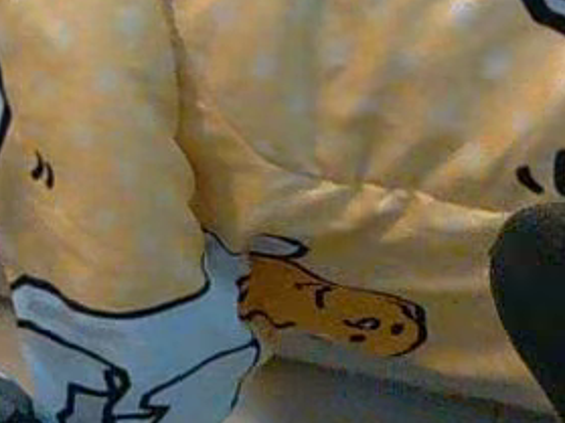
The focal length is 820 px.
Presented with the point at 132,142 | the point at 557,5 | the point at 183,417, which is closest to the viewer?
the point at 557,5

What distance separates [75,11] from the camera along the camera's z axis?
12.00 inches

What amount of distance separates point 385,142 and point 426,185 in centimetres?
2.8

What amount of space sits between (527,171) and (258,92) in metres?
0.106

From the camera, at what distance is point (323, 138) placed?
0.343 metres

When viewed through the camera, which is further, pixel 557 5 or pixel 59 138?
pixel 59 138

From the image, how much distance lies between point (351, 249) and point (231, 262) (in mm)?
63

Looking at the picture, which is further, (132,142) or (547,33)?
(132,142)

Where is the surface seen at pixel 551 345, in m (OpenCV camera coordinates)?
(0.030, 0.015, 0.098)

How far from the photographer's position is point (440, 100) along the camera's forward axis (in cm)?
31.1

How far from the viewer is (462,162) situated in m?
0.330

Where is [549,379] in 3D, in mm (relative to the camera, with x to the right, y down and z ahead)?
(30, 19, 99)

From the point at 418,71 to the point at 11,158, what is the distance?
187 mm

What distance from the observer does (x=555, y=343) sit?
0.097 metres

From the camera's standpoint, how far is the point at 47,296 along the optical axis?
0.410 metres

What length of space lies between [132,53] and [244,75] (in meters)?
0.045

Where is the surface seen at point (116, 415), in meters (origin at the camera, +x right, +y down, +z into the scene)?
(-0.091, 0.111, 0.446)

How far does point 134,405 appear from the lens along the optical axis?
1.445 ft

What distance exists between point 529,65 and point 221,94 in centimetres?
11.6

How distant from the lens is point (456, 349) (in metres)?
0.487

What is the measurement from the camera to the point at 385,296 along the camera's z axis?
1.515 feet

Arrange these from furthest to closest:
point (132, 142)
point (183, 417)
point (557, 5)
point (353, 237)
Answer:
point (183, 417), point (353, 237), point (132, 142), point (557, 5)

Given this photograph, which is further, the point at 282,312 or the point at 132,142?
the point at 282,312
